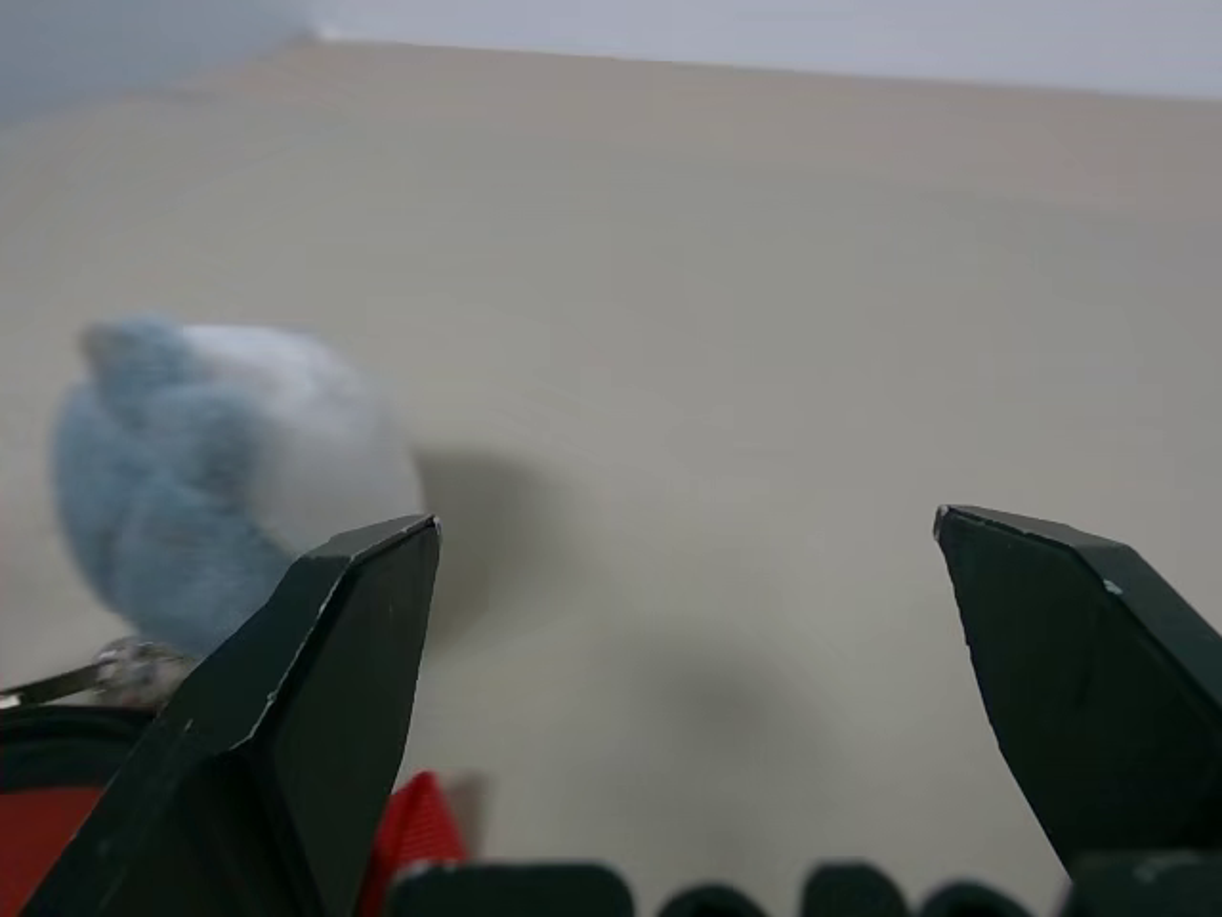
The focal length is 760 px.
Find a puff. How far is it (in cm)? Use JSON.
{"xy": [209, 478], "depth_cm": 12.6}
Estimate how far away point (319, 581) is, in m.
0.072
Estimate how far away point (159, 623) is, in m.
0.144
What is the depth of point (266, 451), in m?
0.131
